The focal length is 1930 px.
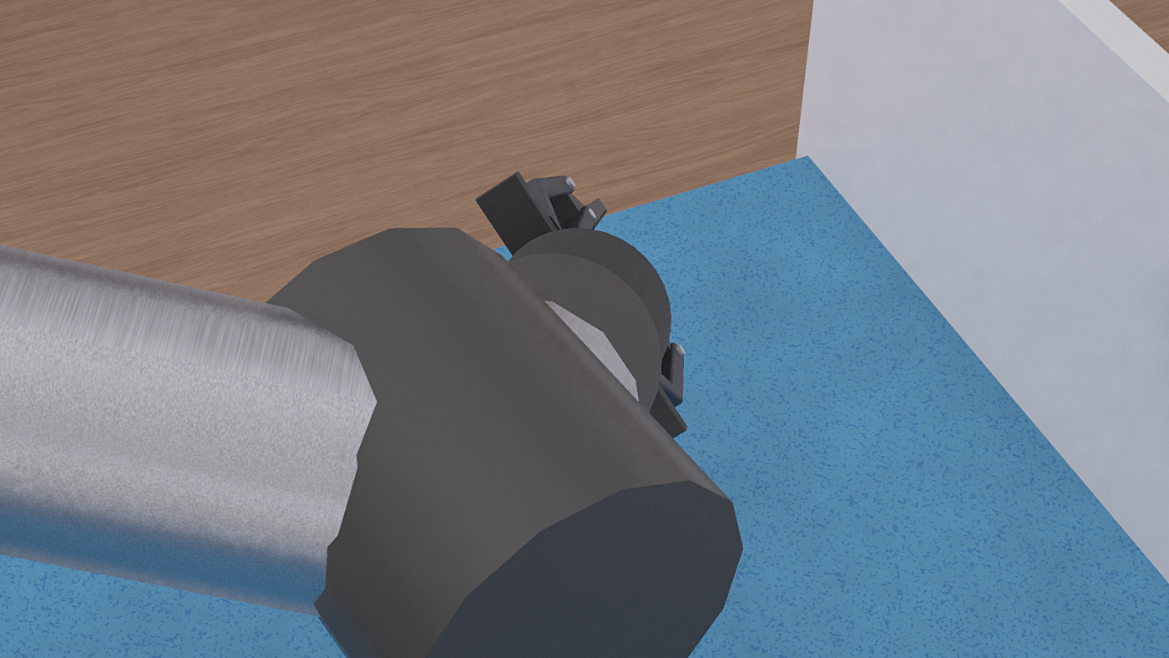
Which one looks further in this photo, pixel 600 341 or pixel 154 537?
pixel 600 341

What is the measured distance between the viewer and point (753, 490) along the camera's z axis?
91.9cm

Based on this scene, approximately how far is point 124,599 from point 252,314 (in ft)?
1.34

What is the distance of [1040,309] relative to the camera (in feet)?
3.00

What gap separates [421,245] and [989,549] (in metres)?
0.45

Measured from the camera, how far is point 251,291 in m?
2.15

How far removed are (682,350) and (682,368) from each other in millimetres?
12

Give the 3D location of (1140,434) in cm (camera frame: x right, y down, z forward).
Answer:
(25.0, 4.8, 86.8)

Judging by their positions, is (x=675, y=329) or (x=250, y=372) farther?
(x=675, y=329)

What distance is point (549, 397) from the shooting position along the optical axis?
0.48m

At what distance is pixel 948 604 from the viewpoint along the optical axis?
872 millimetres

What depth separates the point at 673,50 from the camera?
248.1cm

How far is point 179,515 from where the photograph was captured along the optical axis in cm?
47.8

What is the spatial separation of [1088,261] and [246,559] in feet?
1.64

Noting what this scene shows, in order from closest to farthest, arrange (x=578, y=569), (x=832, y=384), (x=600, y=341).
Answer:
(x=578, y=569), (x=600, y=341), (x=832, y=384)

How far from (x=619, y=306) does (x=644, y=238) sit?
16.73 inches

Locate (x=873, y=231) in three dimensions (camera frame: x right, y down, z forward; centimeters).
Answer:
(15.7, -5.3, 105.0)

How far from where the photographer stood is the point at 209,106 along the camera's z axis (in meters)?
2.39

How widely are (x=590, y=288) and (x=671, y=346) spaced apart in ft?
0.52

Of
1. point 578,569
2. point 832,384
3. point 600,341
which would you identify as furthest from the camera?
point 832,384

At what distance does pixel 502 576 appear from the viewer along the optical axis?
45.4 cm

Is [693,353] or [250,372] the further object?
[693,353]

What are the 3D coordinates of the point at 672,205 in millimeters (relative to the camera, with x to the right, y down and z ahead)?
(49, -68, 1065)
